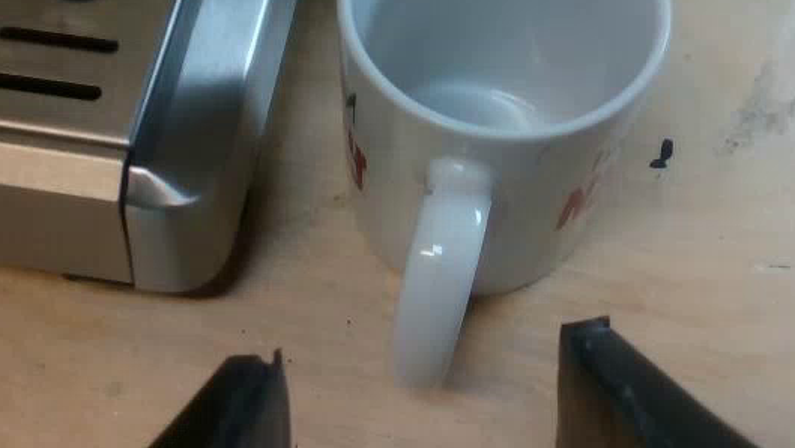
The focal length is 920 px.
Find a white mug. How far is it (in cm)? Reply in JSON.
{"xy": [502, 63], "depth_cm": 30.4}
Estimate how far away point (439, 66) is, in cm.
30.3
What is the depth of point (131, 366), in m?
0.277
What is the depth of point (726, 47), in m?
0.340
